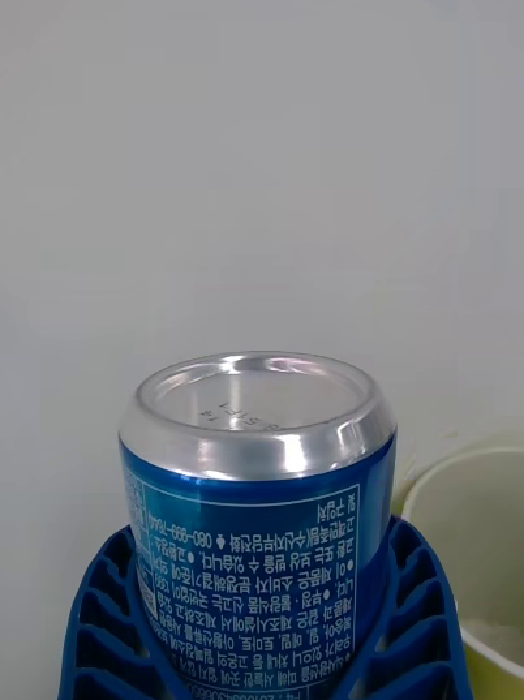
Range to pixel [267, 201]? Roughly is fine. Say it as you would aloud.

twenty-nine centimetres

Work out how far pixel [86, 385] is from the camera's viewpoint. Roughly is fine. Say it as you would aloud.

twenty-seven centimetres

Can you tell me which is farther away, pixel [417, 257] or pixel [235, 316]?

pixel [417, 257]

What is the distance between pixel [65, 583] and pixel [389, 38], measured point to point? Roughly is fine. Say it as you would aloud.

thirty-seven centimetres

